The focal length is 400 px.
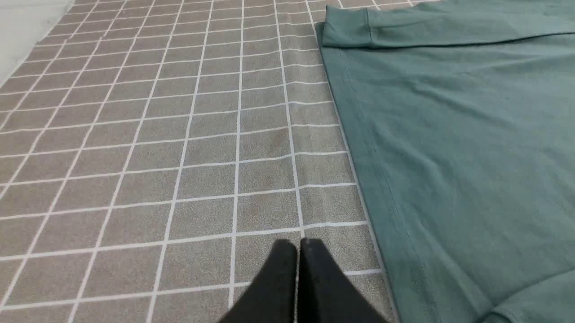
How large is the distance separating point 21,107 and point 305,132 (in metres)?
0.31

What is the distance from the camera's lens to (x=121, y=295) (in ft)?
0.84

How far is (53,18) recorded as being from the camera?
63.8 cm

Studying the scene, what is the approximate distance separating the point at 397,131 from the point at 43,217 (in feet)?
0.97

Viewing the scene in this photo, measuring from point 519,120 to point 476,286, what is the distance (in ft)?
0.60

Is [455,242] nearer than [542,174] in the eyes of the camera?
Yes

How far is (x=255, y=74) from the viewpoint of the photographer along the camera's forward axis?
0.46 metres

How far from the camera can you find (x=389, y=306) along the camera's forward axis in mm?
239

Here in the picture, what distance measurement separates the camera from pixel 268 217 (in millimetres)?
296

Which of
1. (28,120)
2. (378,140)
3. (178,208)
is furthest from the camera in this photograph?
(28,120)

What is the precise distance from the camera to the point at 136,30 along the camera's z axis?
1.901ft

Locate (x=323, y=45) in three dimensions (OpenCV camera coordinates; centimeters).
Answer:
(4.1, -14.7, 49.0)

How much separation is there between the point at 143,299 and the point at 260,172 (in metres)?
0.13

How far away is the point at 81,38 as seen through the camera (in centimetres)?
56.8

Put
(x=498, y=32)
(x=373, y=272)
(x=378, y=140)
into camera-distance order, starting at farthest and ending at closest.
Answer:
(x=498, y=32), (x=378, y=140), (x=373, y=272)

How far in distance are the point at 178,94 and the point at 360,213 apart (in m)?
0.25

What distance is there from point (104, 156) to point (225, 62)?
191mm

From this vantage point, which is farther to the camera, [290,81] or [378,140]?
[290,81]

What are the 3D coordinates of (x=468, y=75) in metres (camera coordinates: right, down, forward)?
(0.181, -0.093, 0.413)

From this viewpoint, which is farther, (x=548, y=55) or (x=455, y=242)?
(x=548, y=55)

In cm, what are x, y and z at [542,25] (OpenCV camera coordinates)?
(29.2, -16.3, 46.9)

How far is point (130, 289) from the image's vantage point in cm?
25.9

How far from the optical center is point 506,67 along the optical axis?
41.2 centimetres
